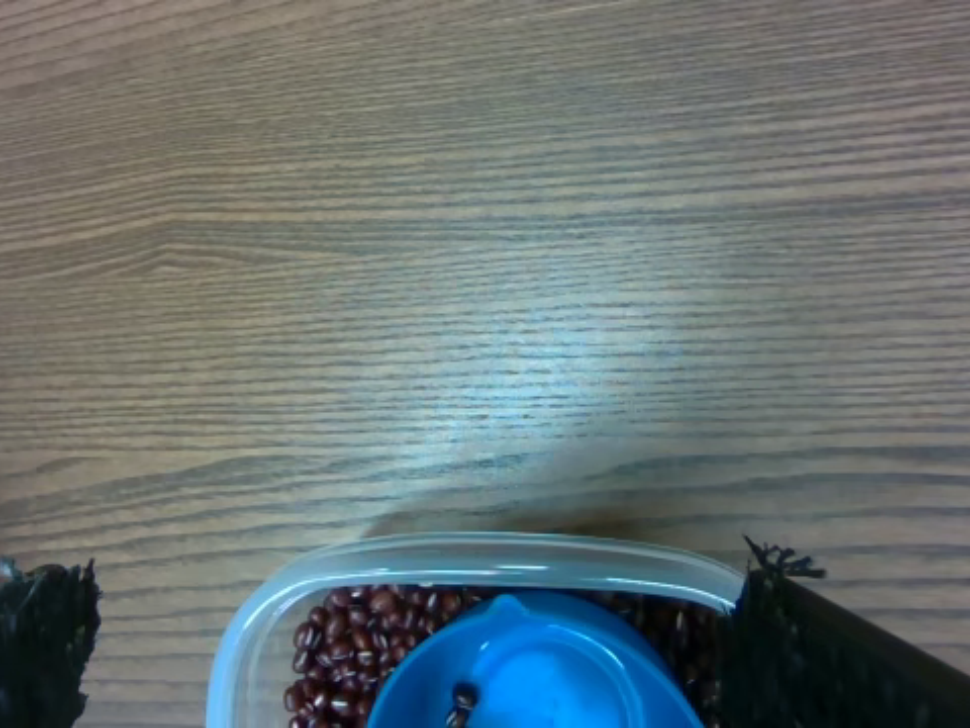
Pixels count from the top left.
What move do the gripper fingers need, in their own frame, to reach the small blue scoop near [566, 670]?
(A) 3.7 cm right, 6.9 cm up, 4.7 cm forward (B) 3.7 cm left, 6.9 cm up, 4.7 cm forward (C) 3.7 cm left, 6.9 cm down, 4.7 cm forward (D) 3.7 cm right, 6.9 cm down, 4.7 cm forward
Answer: (D) 3.7 cm right, 6.9 cm down, 4.7 cm forward
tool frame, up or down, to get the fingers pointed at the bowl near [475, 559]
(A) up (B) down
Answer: (B) down
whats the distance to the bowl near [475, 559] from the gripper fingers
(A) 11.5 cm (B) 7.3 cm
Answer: (B) 7.3 cm
